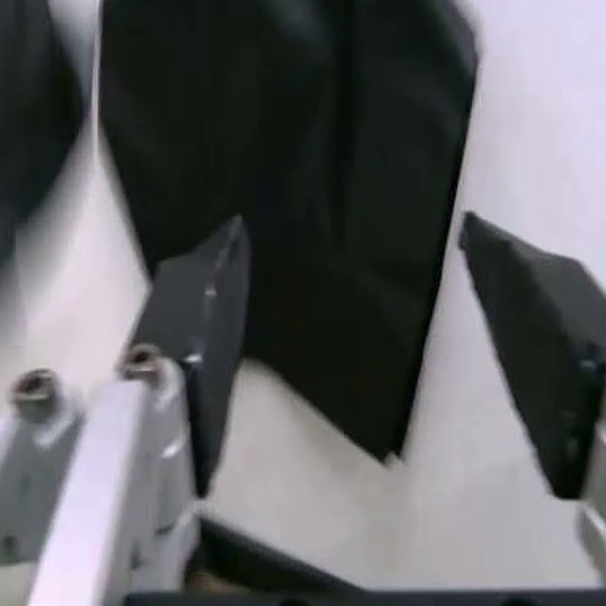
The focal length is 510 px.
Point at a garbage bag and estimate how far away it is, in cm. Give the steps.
Pixel: (286, 59)
Edge pixels: (99, 116), (456, 176)
Size in the image = sqrt((456 - 99)^2 + (176 - 116)^2) = 362 px
True size ≈ 29.0 cm
Distance from the camera = focal length * true size / size in the image = 510 * 29.0 / 362 = 40.9 cm
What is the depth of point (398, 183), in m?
0.38
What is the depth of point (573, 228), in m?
0.39
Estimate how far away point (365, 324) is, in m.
0.41
